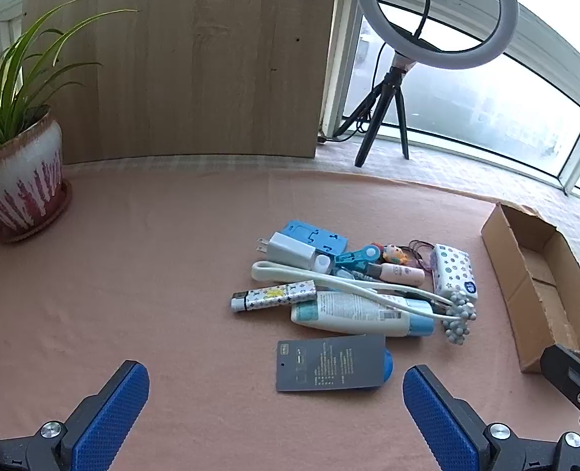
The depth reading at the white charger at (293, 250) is 13.1 inches.
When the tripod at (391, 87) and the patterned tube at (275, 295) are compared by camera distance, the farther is the tripod.
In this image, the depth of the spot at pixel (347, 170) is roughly 21.1 inches.
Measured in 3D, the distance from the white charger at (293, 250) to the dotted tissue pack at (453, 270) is 8.0 inches.
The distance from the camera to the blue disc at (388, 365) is 10.2 inches.
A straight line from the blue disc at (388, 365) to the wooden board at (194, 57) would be 20.5 inches long.
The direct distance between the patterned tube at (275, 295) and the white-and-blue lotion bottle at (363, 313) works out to 3.5 inches.
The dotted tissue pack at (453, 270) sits 13.6 inches from the camera.
